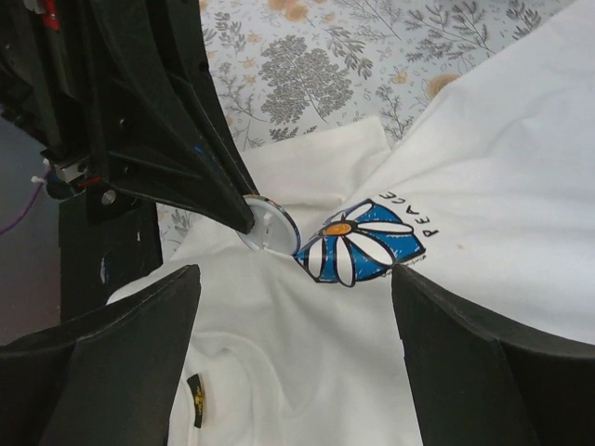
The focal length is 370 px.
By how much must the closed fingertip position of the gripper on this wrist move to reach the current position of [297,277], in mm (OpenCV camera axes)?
(1, 22, 151)

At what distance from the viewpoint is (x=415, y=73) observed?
38.6 cm

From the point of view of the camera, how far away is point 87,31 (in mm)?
137

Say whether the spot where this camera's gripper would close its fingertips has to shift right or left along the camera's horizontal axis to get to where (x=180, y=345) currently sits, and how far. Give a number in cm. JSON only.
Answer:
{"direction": "left", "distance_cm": 3.9}

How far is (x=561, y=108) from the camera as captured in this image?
32.3 cm

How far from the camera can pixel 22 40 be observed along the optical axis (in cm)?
14.2

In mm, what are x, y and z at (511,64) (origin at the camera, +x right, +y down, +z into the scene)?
(210, -160, 355)

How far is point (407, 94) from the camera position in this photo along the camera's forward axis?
0.377 meters

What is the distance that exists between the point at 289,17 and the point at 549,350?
0.517 metres

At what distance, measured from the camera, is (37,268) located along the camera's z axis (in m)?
0.422

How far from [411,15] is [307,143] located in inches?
8.09

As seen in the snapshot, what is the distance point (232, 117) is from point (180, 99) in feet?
0.894

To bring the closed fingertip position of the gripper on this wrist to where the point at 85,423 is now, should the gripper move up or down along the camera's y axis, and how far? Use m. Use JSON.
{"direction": "down", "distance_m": 0.019}

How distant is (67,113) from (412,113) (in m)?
0.303

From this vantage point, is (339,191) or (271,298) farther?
(339,191)

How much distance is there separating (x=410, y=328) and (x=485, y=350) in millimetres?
50

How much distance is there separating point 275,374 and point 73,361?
244 millimetres

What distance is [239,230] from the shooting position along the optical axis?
0.196 meters

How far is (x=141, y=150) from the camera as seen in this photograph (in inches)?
7.18

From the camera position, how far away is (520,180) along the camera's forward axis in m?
0.302

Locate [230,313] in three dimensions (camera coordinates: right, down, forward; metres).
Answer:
(-0.059, 0.075, 0.318)

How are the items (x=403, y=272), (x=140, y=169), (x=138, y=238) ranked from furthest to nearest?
(x=138, y=238) > (x=140, y=169) > (x=403, y=272)

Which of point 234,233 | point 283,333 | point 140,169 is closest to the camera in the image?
point 140,169

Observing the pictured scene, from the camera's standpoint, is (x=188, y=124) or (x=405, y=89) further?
(x=405, y=89)

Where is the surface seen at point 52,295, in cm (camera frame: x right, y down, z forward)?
(-27.1, 7.5, 39.9)

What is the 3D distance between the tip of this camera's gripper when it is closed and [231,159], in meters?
0.071

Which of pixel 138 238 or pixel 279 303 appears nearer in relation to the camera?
pixel 279 303
